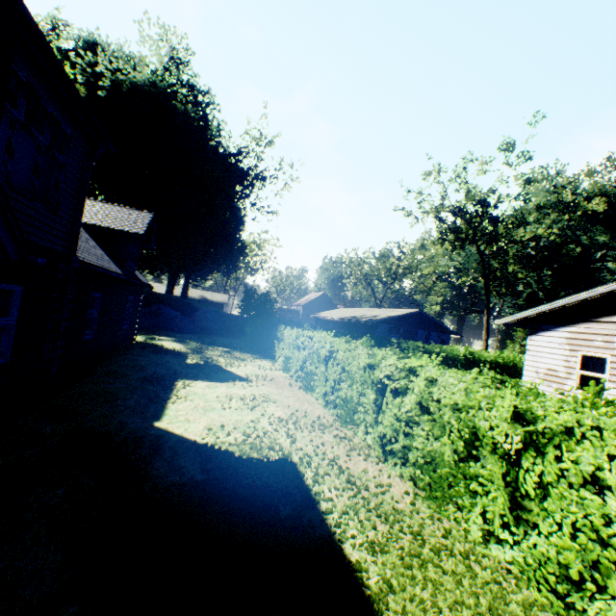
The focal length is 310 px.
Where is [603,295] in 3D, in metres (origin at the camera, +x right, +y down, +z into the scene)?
(11.15, -0.45, 11.60)

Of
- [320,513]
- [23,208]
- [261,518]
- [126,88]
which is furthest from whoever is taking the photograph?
[126,88]

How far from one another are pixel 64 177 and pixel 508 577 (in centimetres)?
1126

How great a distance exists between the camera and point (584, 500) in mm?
3352

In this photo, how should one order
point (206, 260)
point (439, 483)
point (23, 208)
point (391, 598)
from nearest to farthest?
point (391, 598)
point (439, 483)
point (23, 208)
point (206, 260)

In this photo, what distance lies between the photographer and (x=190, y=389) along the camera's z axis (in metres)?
10.2

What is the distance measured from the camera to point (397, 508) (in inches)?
197

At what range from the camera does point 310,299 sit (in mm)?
78438

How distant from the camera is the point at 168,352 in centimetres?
1606

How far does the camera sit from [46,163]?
815cm

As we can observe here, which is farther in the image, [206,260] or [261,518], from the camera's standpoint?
[206,260]

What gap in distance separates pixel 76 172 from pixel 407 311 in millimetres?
32570

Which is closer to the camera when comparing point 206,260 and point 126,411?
point 126,411

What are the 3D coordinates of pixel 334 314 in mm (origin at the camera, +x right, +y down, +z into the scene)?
(3980, 941, 46312)

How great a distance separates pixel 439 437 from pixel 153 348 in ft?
49.7

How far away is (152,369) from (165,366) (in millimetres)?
911

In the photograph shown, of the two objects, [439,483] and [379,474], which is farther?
[379,474]

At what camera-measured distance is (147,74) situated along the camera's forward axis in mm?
31531

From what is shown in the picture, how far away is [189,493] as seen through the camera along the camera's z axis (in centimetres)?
455

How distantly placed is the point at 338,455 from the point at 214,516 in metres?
3.23

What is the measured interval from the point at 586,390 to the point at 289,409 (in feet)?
23.6

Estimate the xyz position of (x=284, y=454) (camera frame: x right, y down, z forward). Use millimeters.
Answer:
(-490, 3051, 6402)

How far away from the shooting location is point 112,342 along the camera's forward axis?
13.6 m
